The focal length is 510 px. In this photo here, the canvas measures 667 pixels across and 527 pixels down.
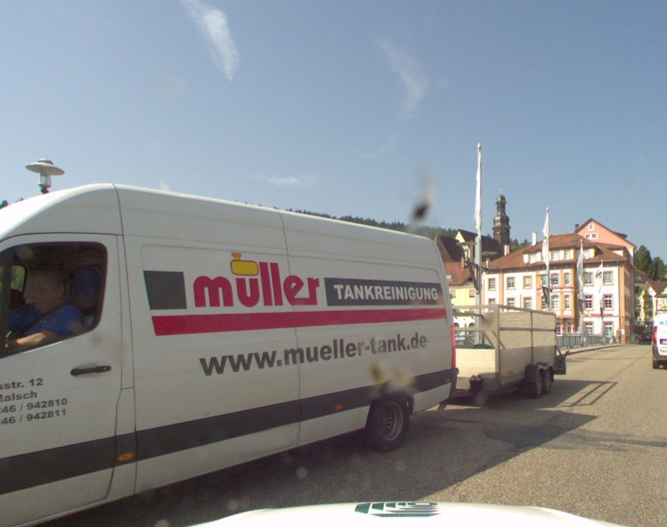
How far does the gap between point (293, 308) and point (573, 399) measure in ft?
21.8

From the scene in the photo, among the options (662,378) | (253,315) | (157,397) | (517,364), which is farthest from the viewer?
(662,378)

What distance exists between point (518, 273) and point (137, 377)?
234 ft

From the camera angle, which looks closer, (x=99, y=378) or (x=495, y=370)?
(x=99, y=378)

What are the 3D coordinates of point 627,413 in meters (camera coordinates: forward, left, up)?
(7.39, -4.66, -2.33)

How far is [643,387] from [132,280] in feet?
36.0

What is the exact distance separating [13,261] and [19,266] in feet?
0.39

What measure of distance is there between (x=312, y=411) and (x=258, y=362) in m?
0.82

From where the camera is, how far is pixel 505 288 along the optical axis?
231 feet

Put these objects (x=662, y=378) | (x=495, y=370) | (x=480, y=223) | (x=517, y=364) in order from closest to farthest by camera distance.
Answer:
(x=495, y=370)
(x=517, y=364)
(x=662, y=378)
(x=480, y=223)

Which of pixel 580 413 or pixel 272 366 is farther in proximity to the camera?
pixel 580 413

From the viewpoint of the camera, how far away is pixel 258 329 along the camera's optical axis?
4.54 metres

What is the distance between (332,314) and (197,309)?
1522mm

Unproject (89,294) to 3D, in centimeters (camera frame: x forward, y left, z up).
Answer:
(411, 184, -25)

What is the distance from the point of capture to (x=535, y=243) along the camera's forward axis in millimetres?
73575

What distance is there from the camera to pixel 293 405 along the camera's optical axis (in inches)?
184

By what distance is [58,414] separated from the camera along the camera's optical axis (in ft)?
11.0

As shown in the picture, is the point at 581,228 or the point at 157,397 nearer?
the point at 157,397

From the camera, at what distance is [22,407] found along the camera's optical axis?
3.25m

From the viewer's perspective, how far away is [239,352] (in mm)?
4357

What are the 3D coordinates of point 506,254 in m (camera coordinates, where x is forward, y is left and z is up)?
(75.12, -26.49, 1.38)

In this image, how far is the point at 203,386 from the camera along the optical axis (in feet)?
13.5

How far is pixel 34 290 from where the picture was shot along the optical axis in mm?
3478
